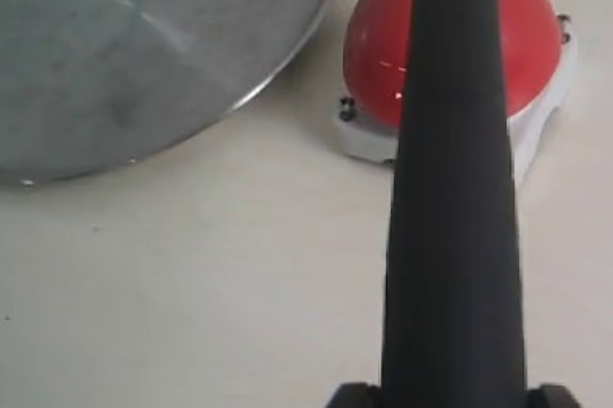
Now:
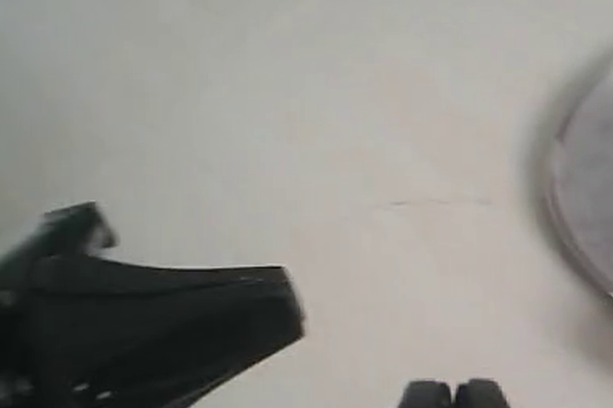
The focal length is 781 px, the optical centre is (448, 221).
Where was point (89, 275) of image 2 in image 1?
out of view
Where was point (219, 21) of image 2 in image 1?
out of view
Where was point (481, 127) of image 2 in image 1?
out of view
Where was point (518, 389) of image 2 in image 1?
out of view
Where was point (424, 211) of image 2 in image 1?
out of view
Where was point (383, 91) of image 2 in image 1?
out of view
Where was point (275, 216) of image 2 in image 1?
out of view
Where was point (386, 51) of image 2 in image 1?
out of view
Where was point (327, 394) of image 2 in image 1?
out of view
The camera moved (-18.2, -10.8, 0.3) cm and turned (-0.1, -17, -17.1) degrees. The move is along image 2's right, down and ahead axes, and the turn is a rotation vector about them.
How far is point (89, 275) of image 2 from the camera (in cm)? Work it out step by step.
Same point in image 1: out of view, so can't triangulate
Depth by eye ≈ 24.0 cm
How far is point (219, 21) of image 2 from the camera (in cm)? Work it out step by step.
Same point in image 1: out of view, so can't triangulate
Depth by eye ≈ 71.8 cm
